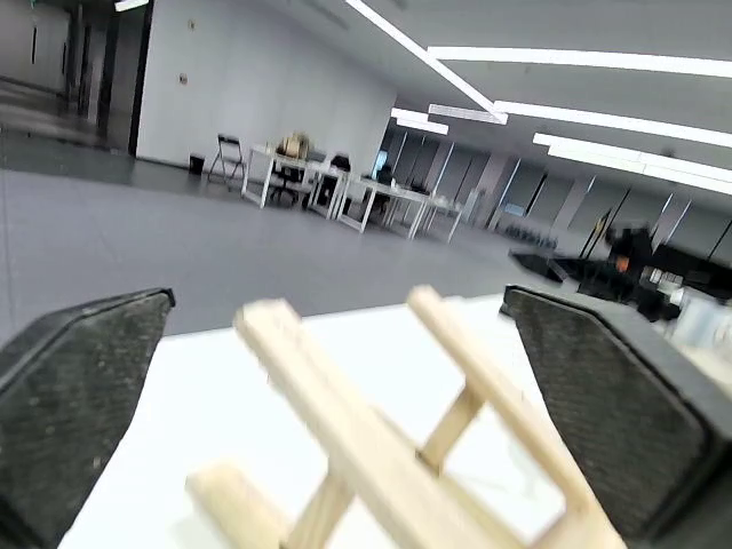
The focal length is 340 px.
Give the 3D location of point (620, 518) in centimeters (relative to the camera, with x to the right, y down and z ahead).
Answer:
(5.0, 4.5, 6.6)

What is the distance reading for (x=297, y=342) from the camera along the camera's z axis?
18.1cm

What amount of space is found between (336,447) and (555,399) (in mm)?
102

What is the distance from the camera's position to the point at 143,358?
89mm

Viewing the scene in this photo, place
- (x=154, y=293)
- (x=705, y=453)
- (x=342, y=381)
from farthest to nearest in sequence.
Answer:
(x=342, y=381)
(x=154, y=293)
(x=705, y=453)

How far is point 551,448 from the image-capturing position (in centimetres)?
20.4

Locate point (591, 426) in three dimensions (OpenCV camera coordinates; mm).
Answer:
(48, 29, 71)

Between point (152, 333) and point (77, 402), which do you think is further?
point (152, 333)

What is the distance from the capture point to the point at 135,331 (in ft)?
0.281

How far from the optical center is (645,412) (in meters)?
0.061

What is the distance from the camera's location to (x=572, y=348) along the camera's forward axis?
0.076m

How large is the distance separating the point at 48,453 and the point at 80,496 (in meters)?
0.014

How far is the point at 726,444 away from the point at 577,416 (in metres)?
0.025

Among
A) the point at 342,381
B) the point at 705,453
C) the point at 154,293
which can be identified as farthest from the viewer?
the point at 342,381

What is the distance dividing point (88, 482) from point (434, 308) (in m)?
0.182

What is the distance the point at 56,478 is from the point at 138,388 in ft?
0.083

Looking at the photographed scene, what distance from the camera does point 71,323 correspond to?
6.9 centimetres

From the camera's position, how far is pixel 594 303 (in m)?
0.076

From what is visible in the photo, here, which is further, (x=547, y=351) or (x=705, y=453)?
(x=547, y=351)

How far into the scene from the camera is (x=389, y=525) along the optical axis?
14.4 cm

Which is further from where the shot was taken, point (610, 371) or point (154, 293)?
point (154, 293)

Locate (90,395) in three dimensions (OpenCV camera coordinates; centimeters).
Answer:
(-5.5, 2.3, 7.2)
